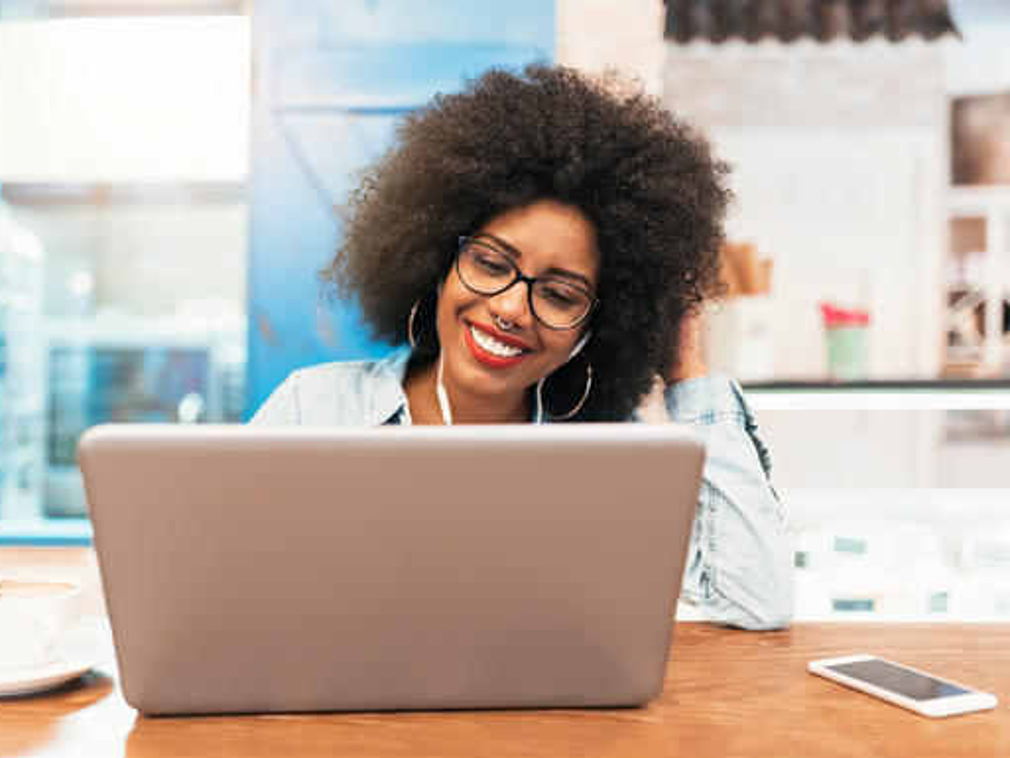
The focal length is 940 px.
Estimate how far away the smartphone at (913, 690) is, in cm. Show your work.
Edges: (819, 659), (980, 712)
True size parallel to the image plane ≈ 14.4 cm
Size in the image = √((980 − 819)² + (712 − 659)²) = 169 px
Distance = focal length × true size / size in the image = 940 × 14.4 / 169 = 80.1 cm
